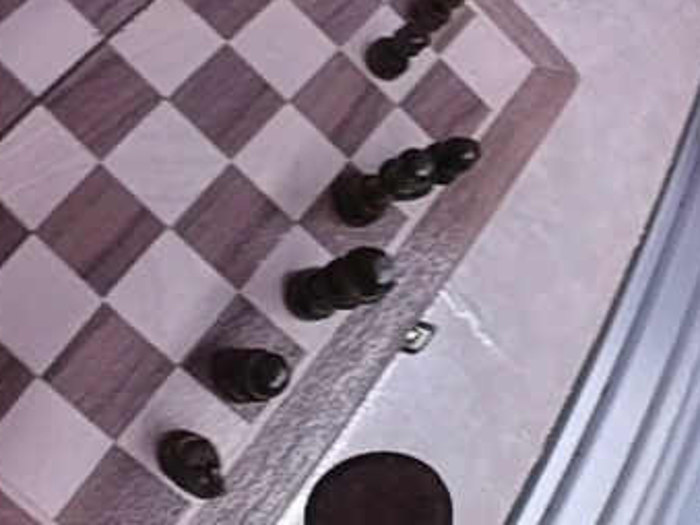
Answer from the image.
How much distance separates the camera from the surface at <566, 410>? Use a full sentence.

The surface at <566, 410> has a depth from the camera of 30.5 cm.

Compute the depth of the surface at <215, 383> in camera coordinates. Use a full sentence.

Seen from the camera, the surface at <215, 383> lies at a depth of 22.1 cm.

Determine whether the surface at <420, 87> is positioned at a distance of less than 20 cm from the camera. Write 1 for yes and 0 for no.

0

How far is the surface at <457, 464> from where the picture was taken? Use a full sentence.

Measured from the camera, the surface at <457, 464> is 27.9 cm away.

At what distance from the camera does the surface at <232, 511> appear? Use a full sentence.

As far as I can tell, the surface at <232, 511> is 21.7 cm from the camera.

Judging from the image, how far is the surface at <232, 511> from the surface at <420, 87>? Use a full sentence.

The direct distance between the surface at <232, 511> and the surface at <420, 87> works out to 16.6 cm.

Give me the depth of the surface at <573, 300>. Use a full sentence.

Along the camera's viewing axis, the surface at <573, 300> is 31.5 cm out.

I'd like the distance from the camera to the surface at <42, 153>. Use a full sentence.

From the viewpoint of this photo, the surface at <42, 153> is 21.0 cm away.

